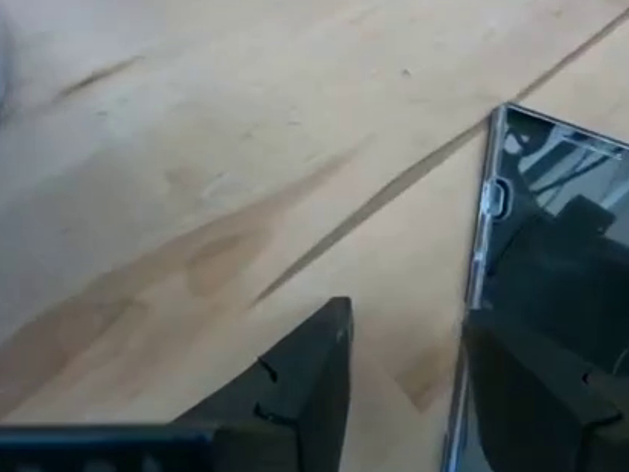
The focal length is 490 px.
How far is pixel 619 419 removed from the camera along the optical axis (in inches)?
2.20

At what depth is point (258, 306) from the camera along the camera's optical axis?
118 mm

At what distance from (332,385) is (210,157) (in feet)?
0.212

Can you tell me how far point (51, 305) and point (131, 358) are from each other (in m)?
0.020

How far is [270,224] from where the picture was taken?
0.120m

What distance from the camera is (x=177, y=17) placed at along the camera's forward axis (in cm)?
12.2

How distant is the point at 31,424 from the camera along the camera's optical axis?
0.105 meters

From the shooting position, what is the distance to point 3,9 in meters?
0.113

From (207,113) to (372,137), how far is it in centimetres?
4.1

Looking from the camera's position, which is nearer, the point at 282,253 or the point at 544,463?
the point at 544,463

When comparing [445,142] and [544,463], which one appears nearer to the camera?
[544,463]

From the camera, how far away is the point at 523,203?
0.428ft

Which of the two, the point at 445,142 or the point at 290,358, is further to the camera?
the point at 445,142

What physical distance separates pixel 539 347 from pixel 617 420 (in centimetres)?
2.3

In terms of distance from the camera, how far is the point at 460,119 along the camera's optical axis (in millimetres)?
135

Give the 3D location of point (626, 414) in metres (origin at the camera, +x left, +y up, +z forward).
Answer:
(-0.039, -0.022, 0.057)

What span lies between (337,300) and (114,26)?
0.081 metres

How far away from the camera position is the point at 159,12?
0.397 ft

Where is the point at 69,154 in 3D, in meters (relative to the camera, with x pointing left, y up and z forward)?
(0.053, 0.018, 0.112)

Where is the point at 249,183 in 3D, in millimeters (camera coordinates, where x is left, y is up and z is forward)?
(15, 13, 120)
